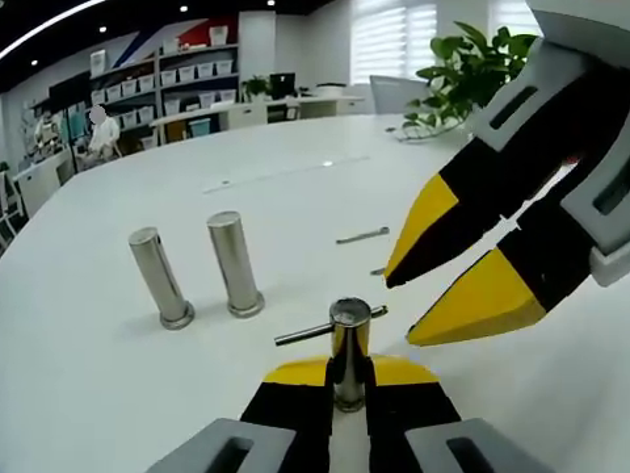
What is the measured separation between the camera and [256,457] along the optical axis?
1.86 inches

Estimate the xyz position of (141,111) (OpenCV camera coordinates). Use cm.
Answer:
(-303.8, -210.3, 371.9)

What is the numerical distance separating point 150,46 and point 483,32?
5.318 metres

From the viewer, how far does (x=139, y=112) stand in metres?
3.722

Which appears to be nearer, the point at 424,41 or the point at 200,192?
the point at 200,192

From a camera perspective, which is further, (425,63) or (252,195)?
(425,63)

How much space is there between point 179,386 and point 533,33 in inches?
111.51

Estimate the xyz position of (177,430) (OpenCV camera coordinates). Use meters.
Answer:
(-0.071, 0.095, 0.100)

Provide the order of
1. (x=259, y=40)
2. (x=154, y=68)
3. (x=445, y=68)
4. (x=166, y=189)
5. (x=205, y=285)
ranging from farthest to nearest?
(x=259, y=40) > (x=154, y=68) > (x=445, y=68) > (x=166, y=189) > (x=205, y=285)

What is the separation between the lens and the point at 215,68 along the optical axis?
3.979m

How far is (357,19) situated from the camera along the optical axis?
3.288 metres

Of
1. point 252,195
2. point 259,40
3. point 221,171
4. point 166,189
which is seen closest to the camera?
point 252,195

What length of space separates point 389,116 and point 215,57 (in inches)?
175.01

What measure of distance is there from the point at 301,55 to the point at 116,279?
19.296 feet

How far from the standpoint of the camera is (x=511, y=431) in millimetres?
83

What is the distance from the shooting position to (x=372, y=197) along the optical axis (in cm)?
32.4

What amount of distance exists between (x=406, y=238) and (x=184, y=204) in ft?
1.048

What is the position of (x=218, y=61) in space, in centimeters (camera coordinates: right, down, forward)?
(-180.5, -309.6, 403.3)

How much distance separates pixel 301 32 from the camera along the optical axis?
4587 mm

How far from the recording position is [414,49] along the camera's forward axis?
261.5 cm

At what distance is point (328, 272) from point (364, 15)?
450.6 cm

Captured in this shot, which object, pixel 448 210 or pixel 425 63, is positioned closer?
pixel 448 210

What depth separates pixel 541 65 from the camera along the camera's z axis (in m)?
0.067
